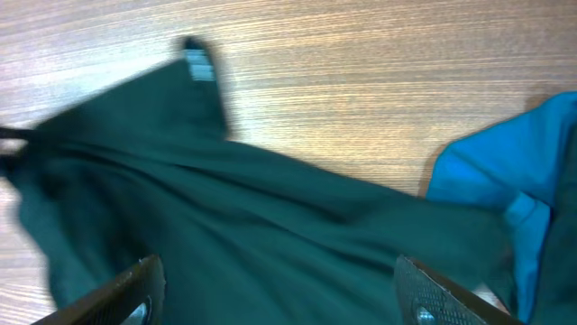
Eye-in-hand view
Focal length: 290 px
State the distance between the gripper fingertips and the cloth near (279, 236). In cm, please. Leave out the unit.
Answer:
26.9
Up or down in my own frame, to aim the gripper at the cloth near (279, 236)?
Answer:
down
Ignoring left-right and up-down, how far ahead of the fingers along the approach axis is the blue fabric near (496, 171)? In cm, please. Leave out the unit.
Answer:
21.6
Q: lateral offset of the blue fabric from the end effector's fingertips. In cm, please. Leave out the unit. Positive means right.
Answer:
23.1
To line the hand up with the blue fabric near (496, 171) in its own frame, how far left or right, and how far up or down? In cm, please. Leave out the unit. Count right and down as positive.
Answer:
23.1, 7.2
